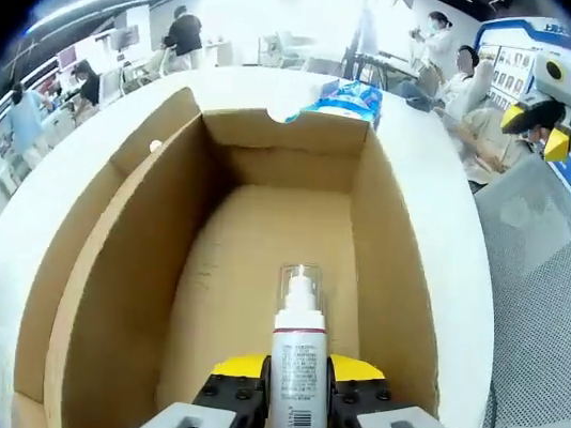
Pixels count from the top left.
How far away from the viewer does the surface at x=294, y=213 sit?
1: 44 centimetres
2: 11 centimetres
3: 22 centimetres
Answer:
3: 22 centimetres
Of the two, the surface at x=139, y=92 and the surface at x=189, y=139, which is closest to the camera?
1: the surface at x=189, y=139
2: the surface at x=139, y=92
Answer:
1: the surface at x=189, y=139
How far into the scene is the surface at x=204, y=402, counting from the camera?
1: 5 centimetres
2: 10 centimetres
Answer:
1: 5 centimetres
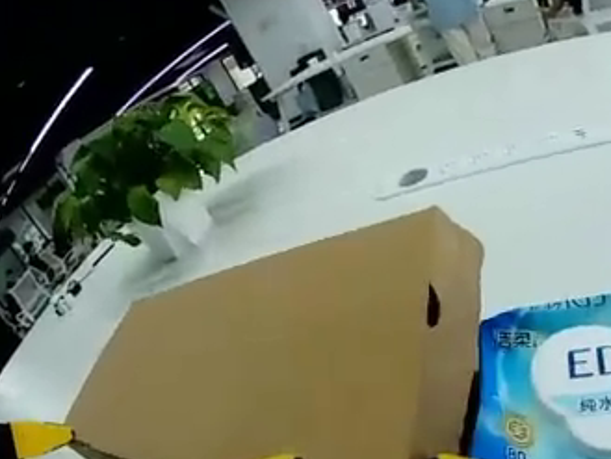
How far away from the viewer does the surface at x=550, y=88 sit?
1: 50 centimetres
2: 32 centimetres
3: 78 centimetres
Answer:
1: 50 centimetres
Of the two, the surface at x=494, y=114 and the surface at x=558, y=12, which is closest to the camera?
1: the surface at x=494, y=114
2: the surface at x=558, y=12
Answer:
1: the surface at x=494, y=114
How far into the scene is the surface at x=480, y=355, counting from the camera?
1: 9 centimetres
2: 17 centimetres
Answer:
2: 17 centimetres
